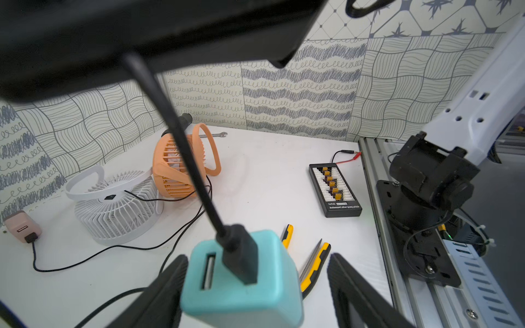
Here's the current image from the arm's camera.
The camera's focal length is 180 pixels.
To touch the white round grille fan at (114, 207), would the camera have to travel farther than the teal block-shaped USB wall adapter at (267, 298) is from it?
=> yes
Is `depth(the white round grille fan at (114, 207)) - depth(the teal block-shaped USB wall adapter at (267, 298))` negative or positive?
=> positive
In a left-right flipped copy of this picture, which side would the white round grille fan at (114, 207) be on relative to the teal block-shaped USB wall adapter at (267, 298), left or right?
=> right
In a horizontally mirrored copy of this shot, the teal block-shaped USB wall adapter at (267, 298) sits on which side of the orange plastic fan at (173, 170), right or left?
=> left
